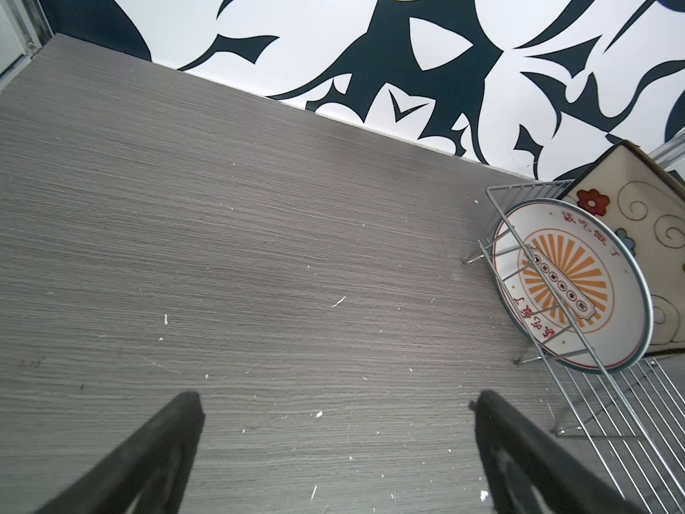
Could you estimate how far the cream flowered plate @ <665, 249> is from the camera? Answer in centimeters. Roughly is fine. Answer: 33 centimeters.
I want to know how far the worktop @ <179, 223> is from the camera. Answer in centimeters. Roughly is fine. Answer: 33 centimeters.
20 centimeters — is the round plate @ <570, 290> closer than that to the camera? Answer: No.
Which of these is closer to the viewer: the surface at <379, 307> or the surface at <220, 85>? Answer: The surface at <379, 307>.
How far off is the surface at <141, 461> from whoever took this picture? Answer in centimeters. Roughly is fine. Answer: 7 centimeters.
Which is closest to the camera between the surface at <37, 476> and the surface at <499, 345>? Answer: The surface at <37, 476>.
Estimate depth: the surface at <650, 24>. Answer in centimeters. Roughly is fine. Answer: 45 centimeters.
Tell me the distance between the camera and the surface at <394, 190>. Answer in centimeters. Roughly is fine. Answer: 49 centimeters.
